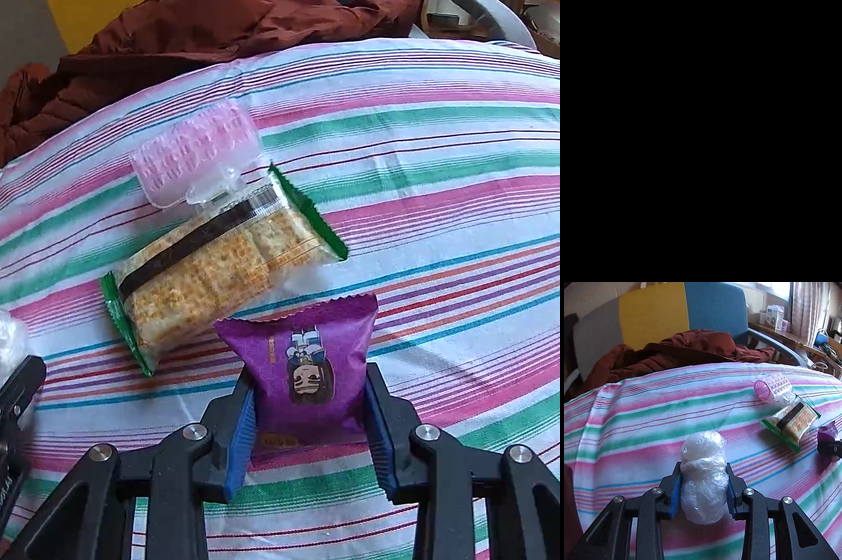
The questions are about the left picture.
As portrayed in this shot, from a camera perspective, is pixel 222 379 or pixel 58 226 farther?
pixel 58 226

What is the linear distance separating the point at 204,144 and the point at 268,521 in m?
0.18

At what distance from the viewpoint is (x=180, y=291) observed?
13.5 centimetres

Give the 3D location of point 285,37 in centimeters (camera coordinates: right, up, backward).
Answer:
(-0.1, 21.4, -22.4)

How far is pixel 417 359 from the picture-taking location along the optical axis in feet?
0.41

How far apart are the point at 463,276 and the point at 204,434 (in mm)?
128

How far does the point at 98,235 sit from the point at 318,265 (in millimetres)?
139

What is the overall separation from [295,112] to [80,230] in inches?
6.27

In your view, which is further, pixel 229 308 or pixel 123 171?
pixel 123 171

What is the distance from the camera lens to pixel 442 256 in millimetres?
138

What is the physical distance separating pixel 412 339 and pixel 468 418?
1.75 inches

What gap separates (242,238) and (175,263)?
0.107ft

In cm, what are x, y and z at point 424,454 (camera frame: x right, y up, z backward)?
(3.5, -4.4, -6.6)

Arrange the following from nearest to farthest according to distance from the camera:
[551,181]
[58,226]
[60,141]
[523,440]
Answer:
1. [523,440]
2. [551,181]
3. [58,226]
4. [60,141]

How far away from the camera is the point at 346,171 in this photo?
163mm

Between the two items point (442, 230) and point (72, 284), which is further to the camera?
point (72, 284)

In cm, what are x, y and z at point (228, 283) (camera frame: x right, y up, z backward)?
(-2.2, -0.1, -13.3)

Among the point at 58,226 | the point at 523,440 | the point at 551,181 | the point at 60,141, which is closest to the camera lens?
the point at 523,440

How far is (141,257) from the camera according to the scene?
14.6 centimetres

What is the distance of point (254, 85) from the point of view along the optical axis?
0.20 meters

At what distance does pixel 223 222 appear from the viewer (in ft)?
0.47

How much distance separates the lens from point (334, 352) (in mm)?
95

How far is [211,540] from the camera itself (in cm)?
11.1
